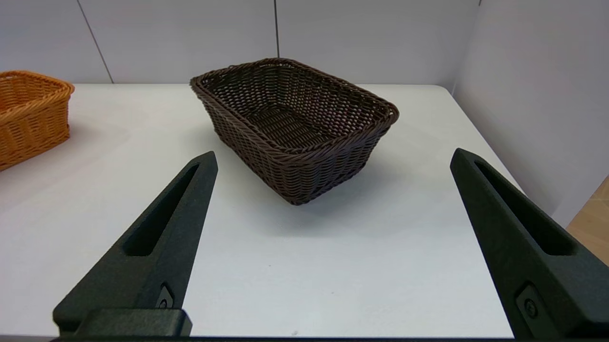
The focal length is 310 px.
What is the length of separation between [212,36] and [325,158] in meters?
0.452

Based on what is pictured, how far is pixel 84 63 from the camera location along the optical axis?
674 mm

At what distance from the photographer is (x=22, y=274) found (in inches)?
12.16

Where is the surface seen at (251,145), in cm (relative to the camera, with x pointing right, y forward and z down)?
(-6.5, 37.1, -3.4)

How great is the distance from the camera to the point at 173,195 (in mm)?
95

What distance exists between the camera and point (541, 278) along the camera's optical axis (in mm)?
73

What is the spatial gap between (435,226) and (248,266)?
0.690 feet

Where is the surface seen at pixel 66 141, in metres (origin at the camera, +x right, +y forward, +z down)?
(-0.400, 0.510, -0.052)

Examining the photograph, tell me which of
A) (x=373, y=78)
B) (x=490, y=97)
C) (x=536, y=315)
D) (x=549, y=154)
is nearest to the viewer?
(x=536, y=315)

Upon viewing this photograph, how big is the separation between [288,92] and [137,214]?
31.6 centimetres

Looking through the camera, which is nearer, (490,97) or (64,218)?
(64,218)

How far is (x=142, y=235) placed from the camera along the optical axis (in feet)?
0.270

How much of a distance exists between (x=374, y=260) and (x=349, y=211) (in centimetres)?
7.2

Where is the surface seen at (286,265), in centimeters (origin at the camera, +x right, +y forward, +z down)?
(-1.9, 31.0, 9.4)

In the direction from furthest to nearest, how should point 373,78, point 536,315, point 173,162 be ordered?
point 373,78 > point 173,162 > point 536,315

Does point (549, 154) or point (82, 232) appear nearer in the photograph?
point (82, 232)

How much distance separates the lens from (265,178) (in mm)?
401

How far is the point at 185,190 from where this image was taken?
97 millimetres

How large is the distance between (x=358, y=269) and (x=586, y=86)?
12.54 inches

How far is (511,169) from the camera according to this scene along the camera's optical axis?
46.1 cm

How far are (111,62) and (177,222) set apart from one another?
0.749 metres

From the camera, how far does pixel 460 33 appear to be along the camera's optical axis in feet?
1.973

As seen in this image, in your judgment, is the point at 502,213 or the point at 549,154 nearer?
the point at 502,213
